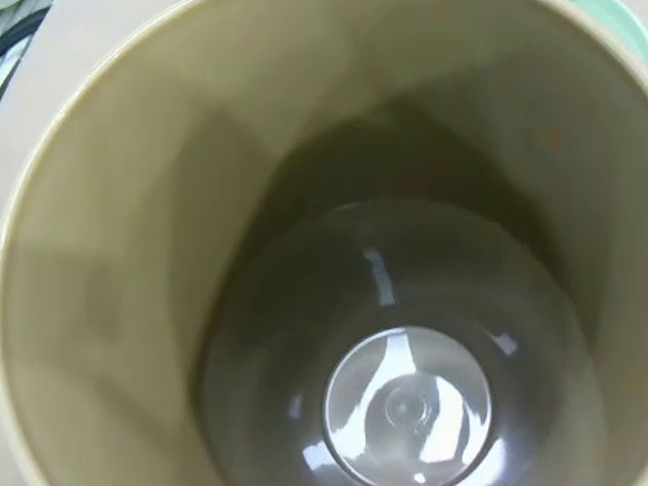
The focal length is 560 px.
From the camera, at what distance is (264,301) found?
14.7cm

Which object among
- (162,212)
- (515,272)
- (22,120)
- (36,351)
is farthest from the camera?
(22,120)

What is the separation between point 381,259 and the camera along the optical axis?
0.149 m

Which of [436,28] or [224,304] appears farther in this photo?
[224,304]

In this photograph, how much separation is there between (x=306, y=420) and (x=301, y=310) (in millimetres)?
30

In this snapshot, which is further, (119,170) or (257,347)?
(257,347)

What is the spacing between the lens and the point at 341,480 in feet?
0.449

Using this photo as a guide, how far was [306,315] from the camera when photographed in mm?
149

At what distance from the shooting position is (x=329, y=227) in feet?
0.483

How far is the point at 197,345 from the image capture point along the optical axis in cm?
13.3

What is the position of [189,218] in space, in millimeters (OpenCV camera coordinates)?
(-30, -5, 121)

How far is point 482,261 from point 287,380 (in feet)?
0.198

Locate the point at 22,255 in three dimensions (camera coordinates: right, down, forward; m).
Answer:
(-0.051, 0.002, 0.085)

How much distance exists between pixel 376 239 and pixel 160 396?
0.069 m

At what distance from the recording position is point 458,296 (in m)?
0.144

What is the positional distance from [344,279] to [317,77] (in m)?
0.059

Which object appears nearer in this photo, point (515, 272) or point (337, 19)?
point (337, 19)

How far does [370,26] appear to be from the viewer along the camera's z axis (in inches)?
3.91

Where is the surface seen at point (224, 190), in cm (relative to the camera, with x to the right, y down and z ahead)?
(-2.2, -1.2, 12.4)

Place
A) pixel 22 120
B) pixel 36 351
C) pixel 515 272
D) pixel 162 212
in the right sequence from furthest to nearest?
1. pixel 22 120
2. pixel 515 272
3. pixel 162 212
4. pixel 36 351

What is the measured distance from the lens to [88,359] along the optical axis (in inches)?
3.79
